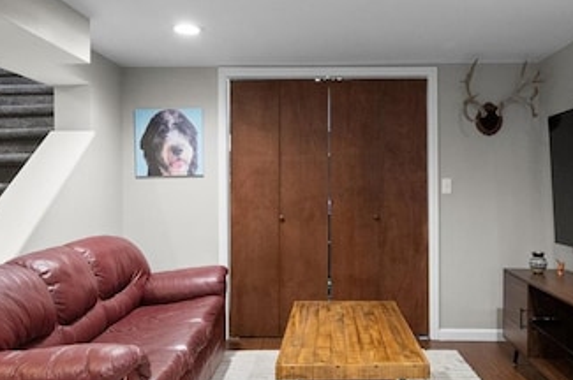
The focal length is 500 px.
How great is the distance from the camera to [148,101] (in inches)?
174

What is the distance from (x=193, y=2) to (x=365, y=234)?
2.32 m

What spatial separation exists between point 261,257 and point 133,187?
50.2 inches

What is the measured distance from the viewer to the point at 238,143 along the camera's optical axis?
14.2ft

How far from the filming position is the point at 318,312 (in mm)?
3090

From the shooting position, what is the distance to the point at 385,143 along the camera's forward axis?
4201 mm

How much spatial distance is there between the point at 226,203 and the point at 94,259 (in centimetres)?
139

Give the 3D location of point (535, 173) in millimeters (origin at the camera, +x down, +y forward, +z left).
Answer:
(-141, 4016, -2094)

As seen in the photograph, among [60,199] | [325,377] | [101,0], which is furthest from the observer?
[60,199]

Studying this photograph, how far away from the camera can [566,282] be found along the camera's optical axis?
3.12m

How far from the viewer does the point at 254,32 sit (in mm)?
3384

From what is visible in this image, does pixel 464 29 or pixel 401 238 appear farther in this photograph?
pixel 401 238

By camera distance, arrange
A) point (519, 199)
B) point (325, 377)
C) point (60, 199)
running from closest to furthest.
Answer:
point (325, 377)
point (60, 199)
point (519, 199)

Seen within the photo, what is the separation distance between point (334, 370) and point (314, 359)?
0.38 ft

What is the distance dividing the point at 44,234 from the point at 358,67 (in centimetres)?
266

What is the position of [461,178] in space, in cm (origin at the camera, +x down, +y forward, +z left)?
(-10, 411, -149)

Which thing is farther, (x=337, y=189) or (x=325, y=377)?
(x=337, y=189)

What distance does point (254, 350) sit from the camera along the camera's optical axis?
13.1 feet

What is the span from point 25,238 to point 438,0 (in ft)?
8.86

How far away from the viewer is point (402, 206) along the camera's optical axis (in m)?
4.19

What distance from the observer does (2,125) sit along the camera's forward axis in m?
4.23

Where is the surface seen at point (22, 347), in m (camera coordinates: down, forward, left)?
(0.69, 2.29, 1.14)
